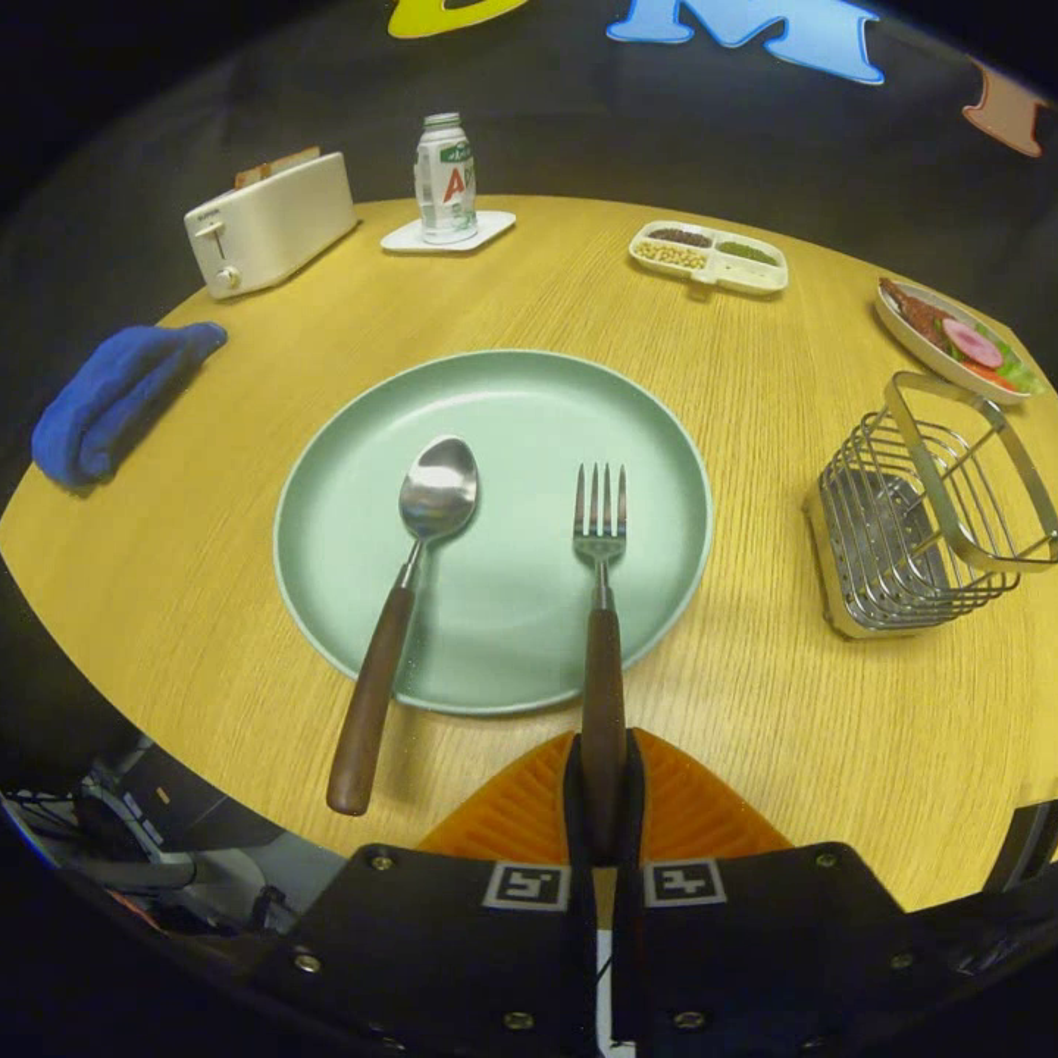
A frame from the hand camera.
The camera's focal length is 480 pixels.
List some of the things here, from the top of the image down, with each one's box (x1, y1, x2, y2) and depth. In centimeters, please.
1. white divided food tray: [629, 220, 789, 294], 35.4 cm
2. white plate with food: [876, 278, 1048, 406], 32.6 cm
3. light green plate: [273, 350, 713, 714], 20.5 cm
4. spoon with brown handle: [326, 436, 479, 816], 21.7 cm

